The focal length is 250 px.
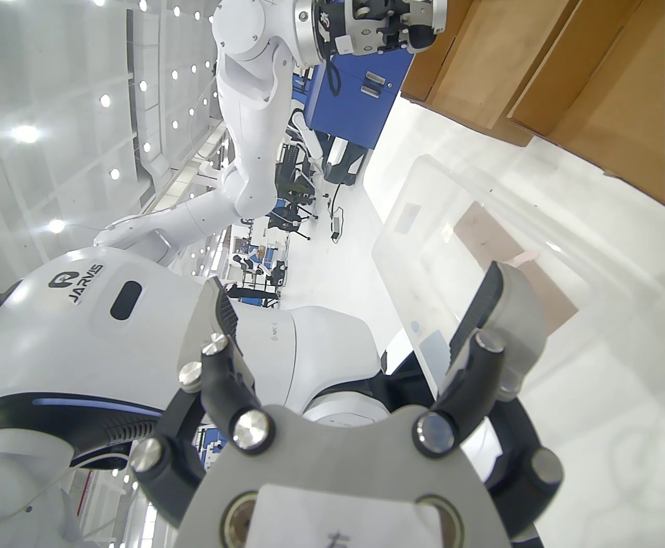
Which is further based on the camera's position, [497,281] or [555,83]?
[555,83]

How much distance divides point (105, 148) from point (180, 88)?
87.00 inches

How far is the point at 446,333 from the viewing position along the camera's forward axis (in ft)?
1.281

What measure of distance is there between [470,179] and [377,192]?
11.36 inches

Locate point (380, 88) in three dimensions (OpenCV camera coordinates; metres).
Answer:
(0.184, -0.886, 1.272)

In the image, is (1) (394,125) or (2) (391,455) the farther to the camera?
(1) (394,125)

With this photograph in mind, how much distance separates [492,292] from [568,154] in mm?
304

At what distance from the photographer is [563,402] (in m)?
0.241

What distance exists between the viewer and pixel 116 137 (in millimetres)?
3421

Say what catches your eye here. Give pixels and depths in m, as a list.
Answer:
- tray (415, 171): 0.388 m

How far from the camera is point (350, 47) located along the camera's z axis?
1.055 ft

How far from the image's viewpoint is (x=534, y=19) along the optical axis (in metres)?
0.328

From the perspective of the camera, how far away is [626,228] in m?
0.221

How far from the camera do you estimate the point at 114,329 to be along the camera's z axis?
29.6cm

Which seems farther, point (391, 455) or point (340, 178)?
point (340, 178)

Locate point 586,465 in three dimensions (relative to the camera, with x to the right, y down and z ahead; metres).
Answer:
(0.224, 0.194, 0.211)

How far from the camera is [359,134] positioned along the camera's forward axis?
1362 mm

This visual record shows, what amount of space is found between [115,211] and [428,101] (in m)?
5.070
